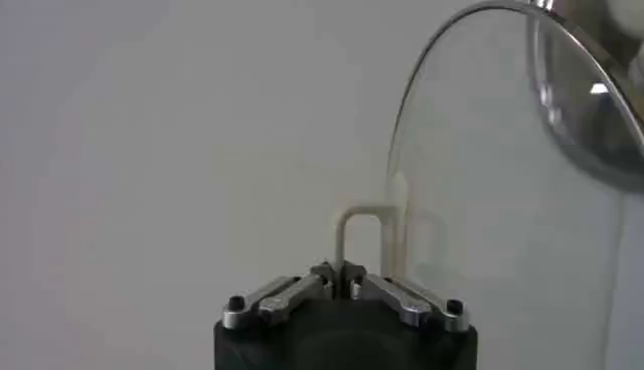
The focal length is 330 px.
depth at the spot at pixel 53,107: 51.6cm
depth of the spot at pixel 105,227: 54.6cm
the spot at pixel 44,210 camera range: 54.8cm
